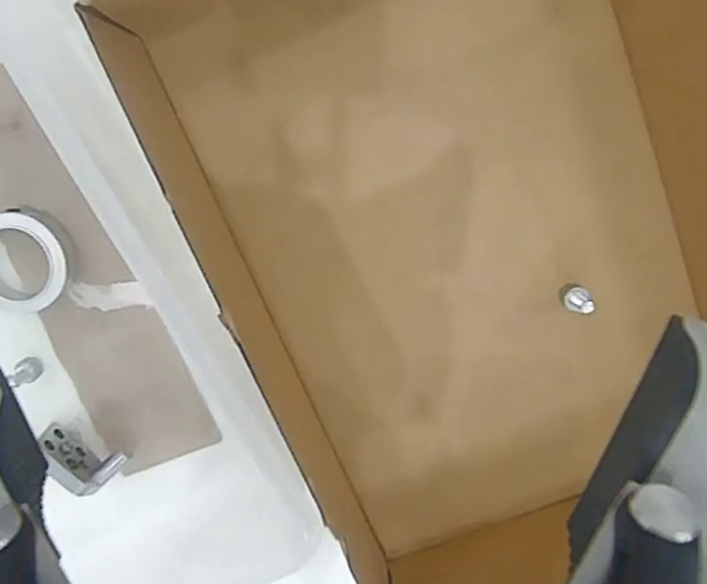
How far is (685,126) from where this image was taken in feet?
0.918

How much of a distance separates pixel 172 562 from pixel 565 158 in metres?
0.303

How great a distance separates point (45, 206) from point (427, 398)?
217 millimetres

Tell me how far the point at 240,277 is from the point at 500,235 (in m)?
0.126

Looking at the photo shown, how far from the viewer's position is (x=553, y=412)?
1.098 feet

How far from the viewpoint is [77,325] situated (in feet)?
1.025

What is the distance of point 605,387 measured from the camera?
1.095ft

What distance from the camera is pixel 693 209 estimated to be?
297mm

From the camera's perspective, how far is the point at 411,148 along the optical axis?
29.6 cm

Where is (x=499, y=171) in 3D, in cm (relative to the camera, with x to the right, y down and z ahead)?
(7.1, -5.7, 30.2)

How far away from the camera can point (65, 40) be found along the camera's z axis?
280 mm

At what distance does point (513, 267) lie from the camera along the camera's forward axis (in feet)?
1.031

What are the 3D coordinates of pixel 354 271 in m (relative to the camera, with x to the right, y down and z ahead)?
(0.004, -0.010, 0.308)

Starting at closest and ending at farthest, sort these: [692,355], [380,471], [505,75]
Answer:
[692,355]
[505,75]
[380,471]

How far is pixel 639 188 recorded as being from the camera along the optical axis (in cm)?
31.0

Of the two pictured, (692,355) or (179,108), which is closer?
(692,355)

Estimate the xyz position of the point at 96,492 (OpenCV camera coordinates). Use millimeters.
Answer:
(-136, 109, 322)

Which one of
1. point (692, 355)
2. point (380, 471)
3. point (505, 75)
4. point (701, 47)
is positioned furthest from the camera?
point (380, 471)

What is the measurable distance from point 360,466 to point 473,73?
20.2 centimetres

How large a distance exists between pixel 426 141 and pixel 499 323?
0.318 feet

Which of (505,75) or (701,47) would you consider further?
(505,75)

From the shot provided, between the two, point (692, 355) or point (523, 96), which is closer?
point (692, 355)

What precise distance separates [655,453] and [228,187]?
0.238 metres
